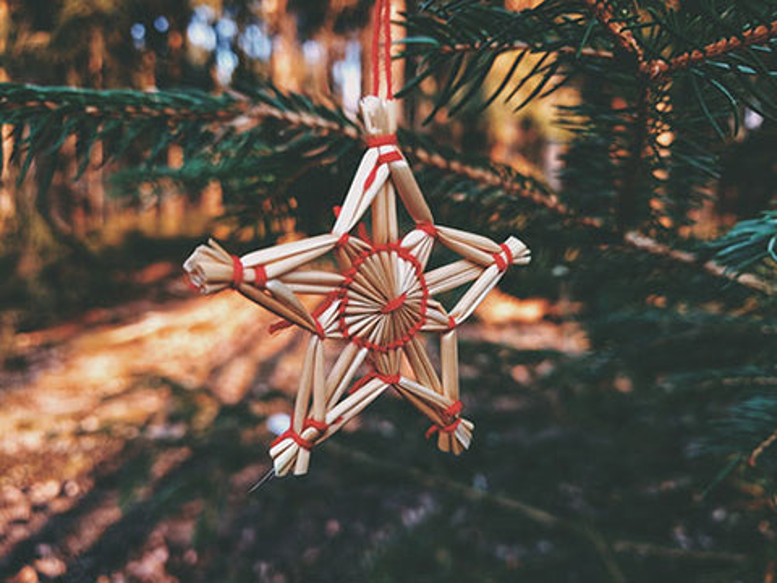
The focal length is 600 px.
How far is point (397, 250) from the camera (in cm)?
14.0
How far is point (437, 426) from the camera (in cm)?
15.5
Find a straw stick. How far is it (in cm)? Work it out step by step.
Position in the image: (290, 250)
Endpoints: (242, 261), (337, 238)
Size in the image = √((337 - 242)² + (261 - 238)²) = 98 px
Physical size ≈ 2.0 cm
Distance = focal length × physical size / size in the image = 600 × 2.0 / 98 = 12.2 cm
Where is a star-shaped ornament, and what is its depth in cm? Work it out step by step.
Position in the image: (369, 302)
Endpoints: (301, 473), (392, 104)
Size in the image = √((392 - 301)² + (473 - 104)²) = 380 px
Physical size ≈ 8.8 cm
Distance = focal length × physical size / size in the image = 600 × 8.8 / 380 = 13.9 cm
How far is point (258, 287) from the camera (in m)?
0.121
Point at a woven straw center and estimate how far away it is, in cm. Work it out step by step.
Position in the image: (384, 298)
Endpoints: (371, 348), (397, 245)
Size in the image = √((397 - 371)² + (348 - 245)²) = 106 px
Physical size ≈ 2.5 cm
Distance = focal length × physical size / size in the image = 600 × 2.5 / 106 = 14.2 cm
